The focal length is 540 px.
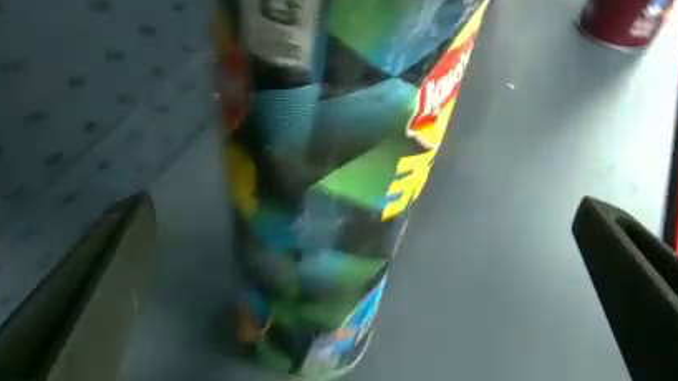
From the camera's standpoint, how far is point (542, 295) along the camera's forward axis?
0.952ft

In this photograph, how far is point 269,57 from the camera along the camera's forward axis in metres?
0.13

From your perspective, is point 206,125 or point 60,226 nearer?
point 60,226

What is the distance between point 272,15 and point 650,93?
39.9cm

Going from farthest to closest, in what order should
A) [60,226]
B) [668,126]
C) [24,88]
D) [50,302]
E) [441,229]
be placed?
[668,126] → [441,229] → [60,226] → [24,88] → [50,302]

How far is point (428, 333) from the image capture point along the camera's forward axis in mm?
270

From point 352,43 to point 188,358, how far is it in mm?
188

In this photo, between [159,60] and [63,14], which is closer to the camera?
[63,14]

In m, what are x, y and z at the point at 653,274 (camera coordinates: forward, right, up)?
(0.098, 0.057, -0.015)

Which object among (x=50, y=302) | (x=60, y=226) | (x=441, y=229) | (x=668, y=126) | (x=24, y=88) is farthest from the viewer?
(x=668, y=126)

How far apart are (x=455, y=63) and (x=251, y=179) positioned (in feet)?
0.22

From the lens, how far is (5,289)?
24.3cm

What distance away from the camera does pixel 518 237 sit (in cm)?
31.7

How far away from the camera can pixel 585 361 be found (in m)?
0.27

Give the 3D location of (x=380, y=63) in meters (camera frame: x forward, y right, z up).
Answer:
(0.126, 0.009, 0.028)

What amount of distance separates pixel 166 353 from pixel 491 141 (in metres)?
0.25

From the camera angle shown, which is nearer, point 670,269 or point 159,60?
point 670,269

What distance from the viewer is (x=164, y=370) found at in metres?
0.25

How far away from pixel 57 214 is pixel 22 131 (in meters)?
0.05

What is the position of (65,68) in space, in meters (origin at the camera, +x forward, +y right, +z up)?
(0.237, -0.119, 0.052)

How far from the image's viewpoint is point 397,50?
12.4 centimetres

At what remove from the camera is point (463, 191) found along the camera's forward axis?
0.34 metres

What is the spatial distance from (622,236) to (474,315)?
0.18 m
